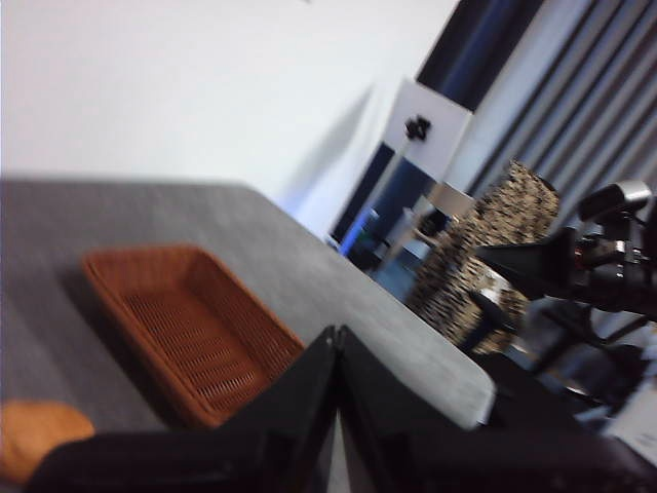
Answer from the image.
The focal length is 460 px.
Q: Along the line the hand is pointing, how far ahead of the fingertips does the potato at <36, 434> lie (meters)?
A: 0.165 meters
Q: How much higher or lower than the tool line is the potato at <36, 434>, as seen by the wrist camera (meters)?
A: Down 0.185 meters
Q: Which way, and how far, should the hand shift sideways to be centered on the potato at <36, 434> (meters)?
A: Left 0.226 meters
